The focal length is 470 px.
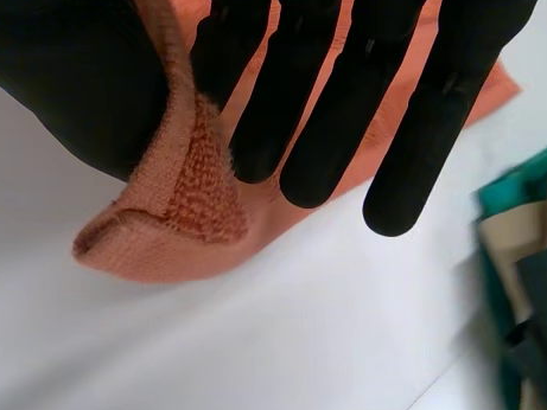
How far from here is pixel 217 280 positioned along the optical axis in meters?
0.207

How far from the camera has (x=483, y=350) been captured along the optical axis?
0.327 metres

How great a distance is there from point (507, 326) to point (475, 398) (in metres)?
0.058

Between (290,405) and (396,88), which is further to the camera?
(396,88)

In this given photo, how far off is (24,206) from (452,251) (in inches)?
10.39

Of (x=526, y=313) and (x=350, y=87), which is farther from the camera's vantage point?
(x=526, y=313)

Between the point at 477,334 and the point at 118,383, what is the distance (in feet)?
0.825

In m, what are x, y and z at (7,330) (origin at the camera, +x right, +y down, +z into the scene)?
(-0.092, 0.043, 0.155)

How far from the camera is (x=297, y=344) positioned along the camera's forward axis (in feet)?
0.752

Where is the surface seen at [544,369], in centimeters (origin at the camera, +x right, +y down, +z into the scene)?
(15.7, 9.6, 27.6)

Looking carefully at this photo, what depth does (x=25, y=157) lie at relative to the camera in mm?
167

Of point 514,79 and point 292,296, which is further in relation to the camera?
point 514,79

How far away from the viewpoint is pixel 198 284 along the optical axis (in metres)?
0.201

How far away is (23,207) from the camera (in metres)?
0.164

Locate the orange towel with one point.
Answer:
(179,196)

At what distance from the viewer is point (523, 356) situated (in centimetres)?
27.9

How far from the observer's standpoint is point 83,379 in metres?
0.167

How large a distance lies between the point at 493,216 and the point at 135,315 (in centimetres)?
23.7
